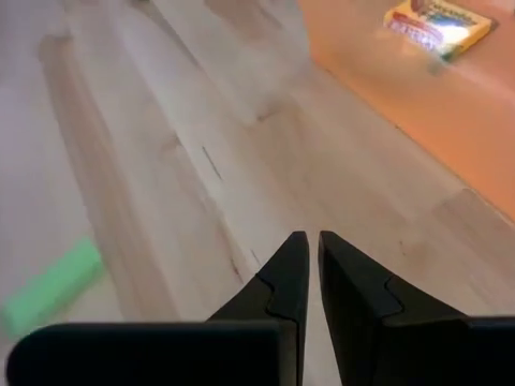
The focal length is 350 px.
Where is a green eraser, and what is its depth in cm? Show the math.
Location: (53, 290)
Edges: (39, 274), (65, 306)
Size in pixels = √((65 − 39)² + (306 − 274)²) = 41 px
Real size ≈ 2.3 cm
Depth = focal length × real size / size in pixels = 350 × 2.3 / 41 = 19.6 cm
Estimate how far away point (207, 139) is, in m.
0.254
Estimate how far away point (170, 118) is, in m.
0.271
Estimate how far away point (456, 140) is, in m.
0.228
